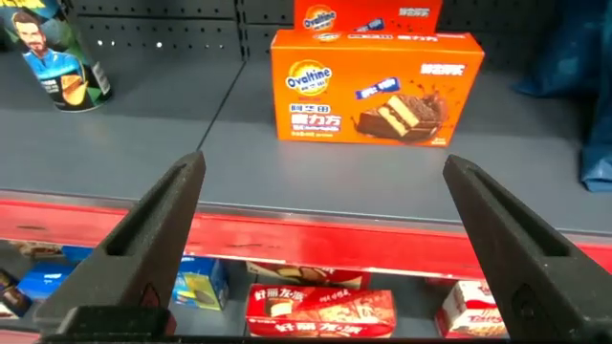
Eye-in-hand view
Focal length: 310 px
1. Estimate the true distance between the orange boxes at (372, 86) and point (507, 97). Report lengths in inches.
roughly 8.8 inches
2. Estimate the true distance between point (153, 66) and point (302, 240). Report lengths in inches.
roughly 13.1 inches
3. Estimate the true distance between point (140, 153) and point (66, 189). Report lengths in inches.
roughly 2.6 inches
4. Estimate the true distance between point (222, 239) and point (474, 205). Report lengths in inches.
roughly 8.3 inches
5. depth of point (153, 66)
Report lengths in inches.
roughly 16.8 inches
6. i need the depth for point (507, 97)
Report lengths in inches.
roughly 15.0 inches
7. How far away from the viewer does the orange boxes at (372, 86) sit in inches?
roughly 10.5 inches
